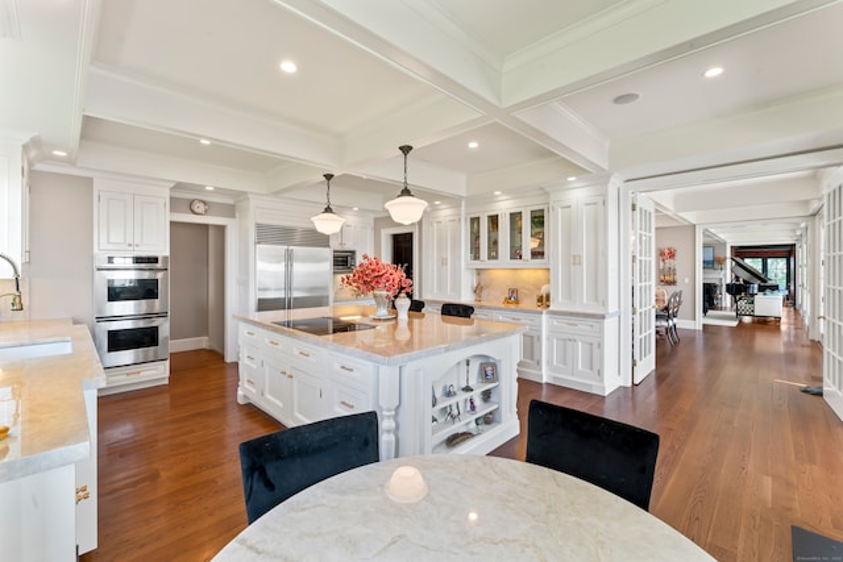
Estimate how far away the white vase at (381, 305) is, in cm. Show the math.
Edge pixels: (381, 290), (381, 319)
True span ≈ 27.3 cm
Apparent span = 319 − 290 = 29 px
Focal length ≈ 390 px
Distance = focal length × true span / apparent span = 390 × 27.3 / 29 = 367.1 cm
